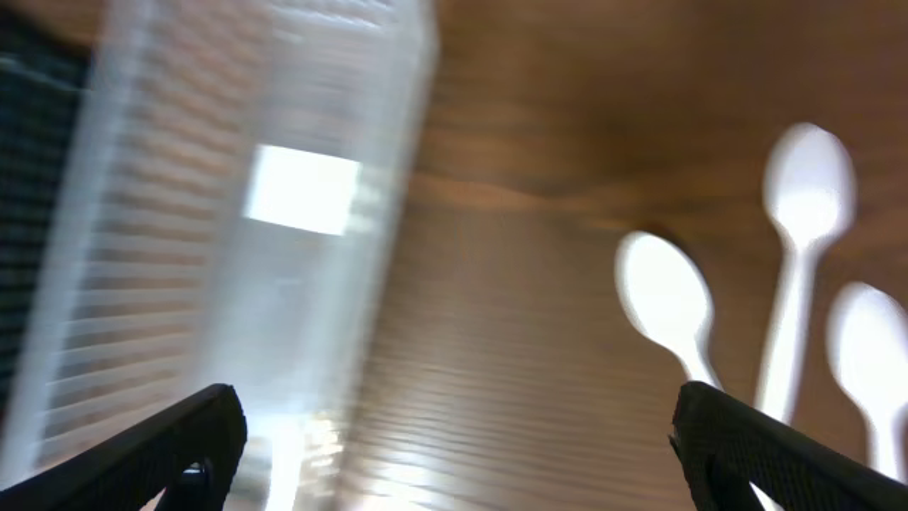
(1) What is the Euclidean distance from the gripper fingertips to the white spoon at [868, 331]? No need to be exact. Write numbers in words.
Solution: Twenty-five centimetres
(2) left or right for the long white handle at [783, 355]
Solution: Right
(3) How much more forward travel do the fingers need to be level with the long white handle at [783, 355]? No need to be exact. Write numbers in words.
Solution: Twelve centimetres
